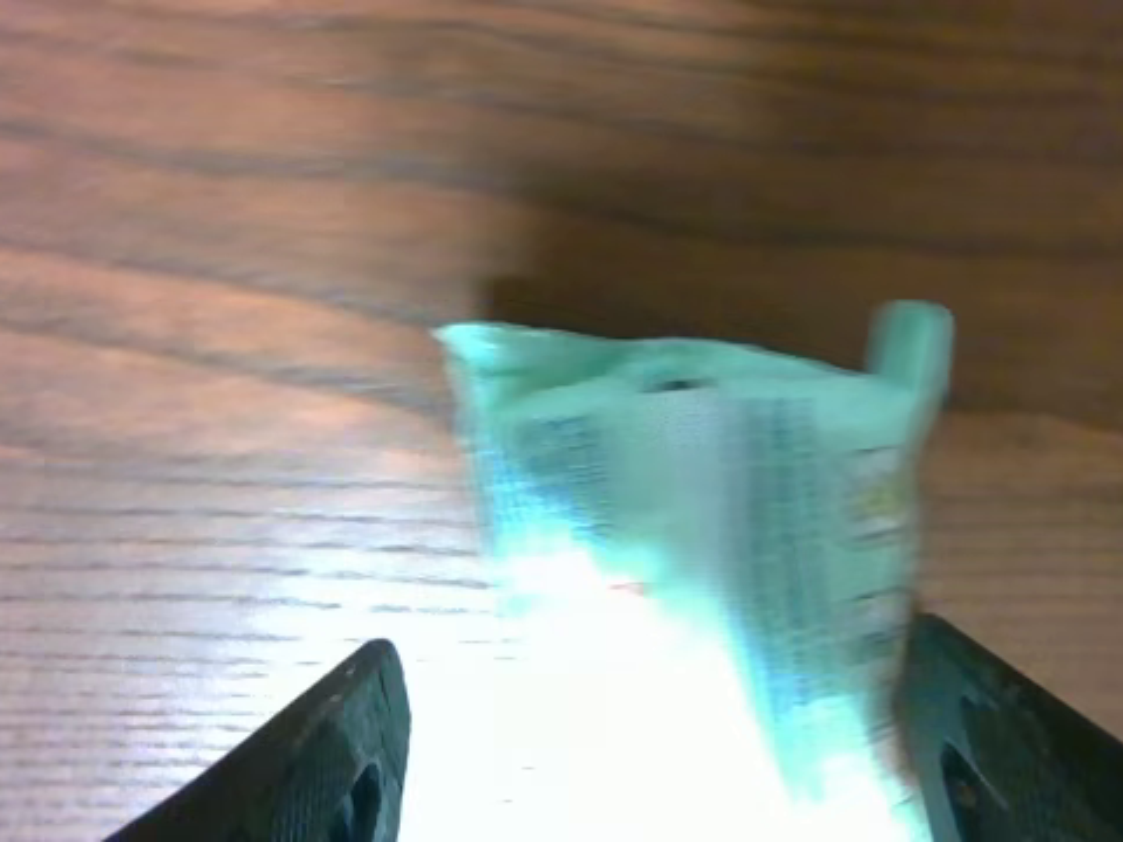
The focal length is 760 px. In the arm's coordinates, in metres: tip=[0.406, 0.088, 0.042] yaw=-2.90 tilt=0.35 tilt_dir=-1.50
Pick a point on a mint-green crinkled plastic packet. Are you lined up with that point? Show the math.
Mint-green crinkled plastic packet: at (693, 464)
Going straight down, the gripper lands at: (620, 579)
Error right in the image ~ 0.009 m
Error up in the image ~ 0.028 m
Image right, in the arm's axes = (cos(yaw), sin(yaw)) = (cos(-2.90), sin(-2.90)) = (-0.971, -0.239)
Image up, in the arm's axes = (-sin(yaw), cos(yaw)) = (0.239, -0.971)
Move = error right * image right + error up * image up = 0.009 * (-0.971, -0.239) + 0.028 * (0.239, -0.971) = (-0.002, -0.029) m
Target = tip + move = (0.406, 0.088) + (-0.002, -0.029) = (0.404, 0.059) m
Length of the move = sqrt((-0.002)**2 + (-0.029)**2) = 0.029 m
Lined up (within 0.02 m)? 0.029 >= 0.02, so no
